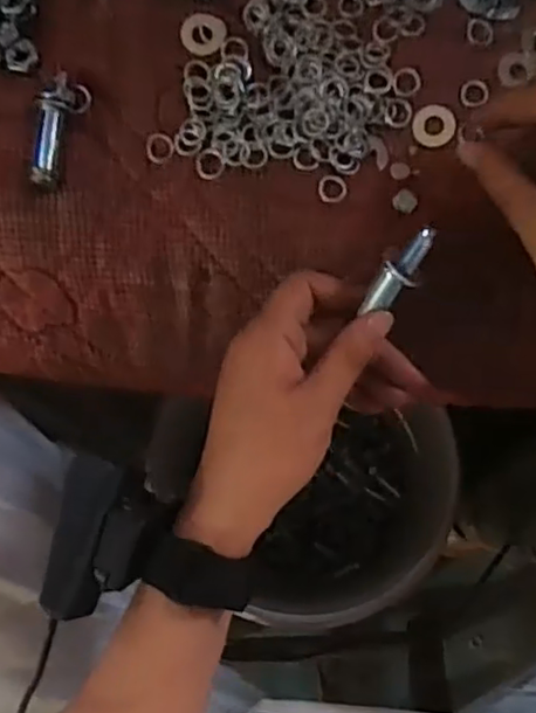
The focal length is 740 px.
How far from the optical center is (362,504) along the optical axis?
0.773 metres

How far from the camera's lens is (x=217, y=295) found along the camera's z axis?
0.395 m

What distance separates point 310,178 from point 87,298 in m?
0.131

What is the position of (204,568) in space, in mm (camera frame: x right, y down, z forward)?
(-26, 89, 298)

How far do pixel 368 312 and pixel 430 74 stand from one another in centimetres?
14.8

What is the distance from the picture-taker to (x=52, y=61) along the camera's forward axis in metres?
0.403

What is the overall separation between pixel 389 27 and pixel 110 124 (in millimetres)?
150

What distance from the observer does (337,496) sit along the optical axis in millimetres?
792

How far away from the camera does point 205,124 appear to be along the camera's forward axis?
1.285 feet

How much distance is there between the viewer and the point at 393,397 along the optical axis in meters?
0.350

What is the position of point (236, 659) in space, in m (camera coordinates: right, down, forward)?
(-0.033, 0.326, 0.751)

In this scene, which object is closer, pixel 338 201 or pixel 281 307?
pixel 281 307

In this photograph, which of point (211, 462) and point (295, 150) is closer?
point (211, 462)

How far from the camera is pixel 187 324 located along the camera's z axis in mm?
400

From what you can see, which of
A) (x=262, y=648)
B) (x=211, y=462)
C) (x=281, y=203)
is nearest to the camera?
(x=211, y=462)

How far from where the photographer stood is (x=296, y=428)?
30.8 cm

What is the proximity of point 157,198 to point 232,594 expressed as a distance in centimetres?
20.5

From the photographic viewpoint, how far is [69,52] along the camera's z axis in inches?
15.84

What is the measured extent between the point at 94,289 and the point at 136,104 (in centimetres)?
9.4

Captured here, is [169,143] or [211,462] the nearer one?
[211,462]

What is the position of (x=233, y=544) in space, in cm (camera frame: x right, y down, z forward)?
(-1.4, 7.9, 30.0)

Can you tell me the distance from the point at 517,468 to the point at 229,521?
0.486 metres

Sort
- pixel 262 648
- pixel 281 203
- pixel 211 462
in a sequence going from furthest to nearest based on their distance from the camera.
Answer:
pixel 262 648 → pixel 281 203 → pixel 211 462
